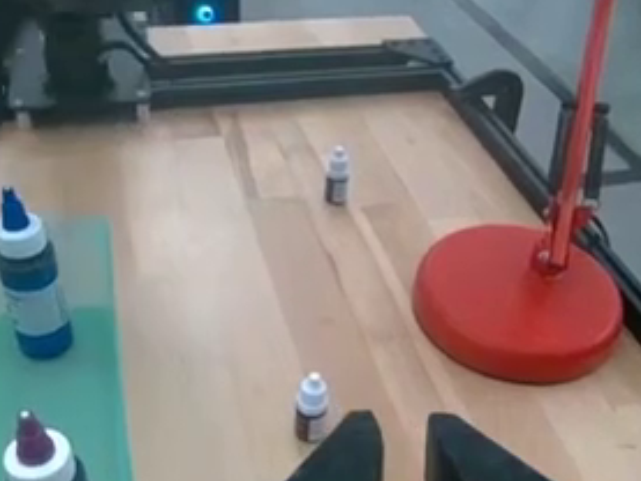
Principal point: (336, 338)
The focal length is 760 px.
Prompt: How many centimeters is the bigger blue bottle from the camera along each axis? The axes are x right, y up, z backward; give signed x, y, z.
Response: (-17.2, 5.1, -42.5)

